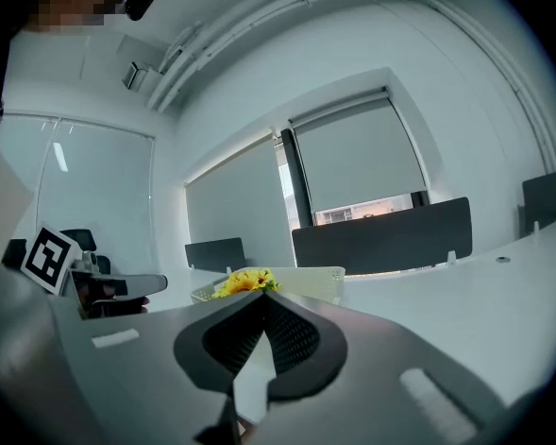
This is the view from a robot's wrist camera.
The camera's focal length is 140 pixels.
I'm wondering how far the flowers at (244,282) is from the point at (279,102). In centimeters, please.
Approximately 98.9 cm.
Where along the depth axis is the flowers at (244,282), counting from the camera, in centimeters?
Approximately 32.5 cm.
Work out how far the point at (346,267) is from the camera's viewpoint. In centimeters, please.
Approximately 56.1 cm.
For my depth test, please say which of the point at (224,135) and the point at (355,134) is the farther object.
The point at (224,135).
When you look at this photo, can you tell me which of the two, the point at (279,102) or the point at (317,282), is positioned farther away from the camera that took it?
The point at (279,102).
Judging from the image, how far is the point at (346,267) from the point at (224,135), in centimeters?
Approximately 119.6 cm.
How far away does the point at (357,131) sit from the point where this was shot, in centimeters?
Approximately 72.2 cm.
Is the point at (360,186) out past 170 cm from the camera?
No.
